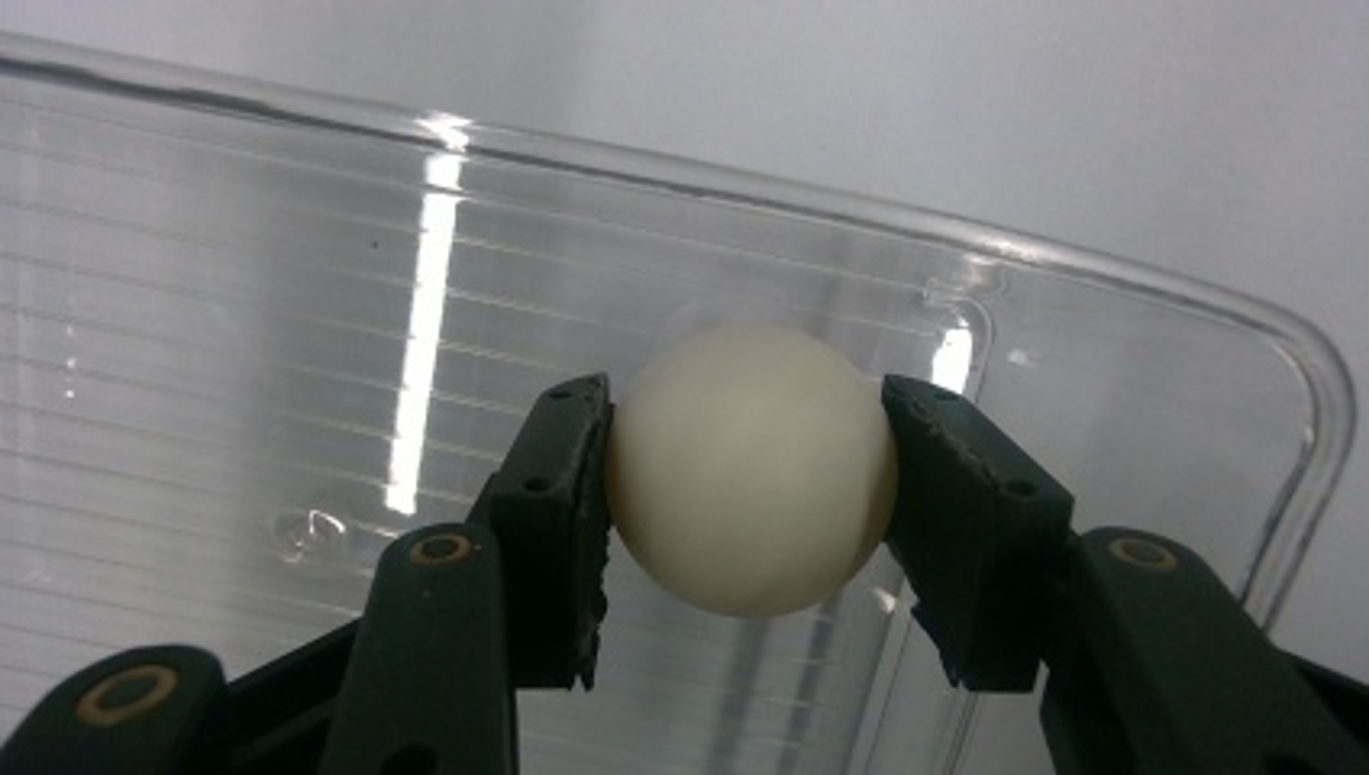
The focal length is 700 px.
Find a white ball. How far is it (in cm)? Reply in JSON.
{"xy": [753, 460], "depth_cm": 7.7}
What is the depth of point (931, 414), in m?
0.087
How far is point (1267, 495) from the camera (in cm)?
13.9
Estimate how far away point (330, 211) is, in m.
0.133
